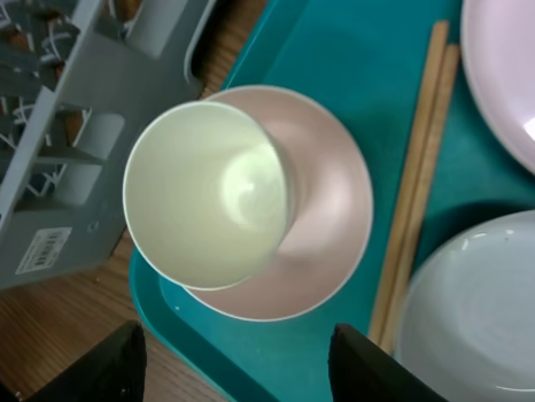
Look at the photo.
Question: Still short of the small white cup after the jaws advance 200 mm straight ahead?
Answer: Nope

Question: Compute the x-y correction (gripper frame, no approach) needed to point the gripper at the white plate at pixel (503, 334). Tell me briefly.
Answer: Go 140 mm to the right and 71 mm down.

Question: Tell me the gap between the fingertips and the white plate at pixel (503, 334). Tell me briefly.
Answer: 175 mm from the fingertips.

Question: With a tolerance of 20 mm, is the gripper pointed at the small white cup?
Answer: Yep

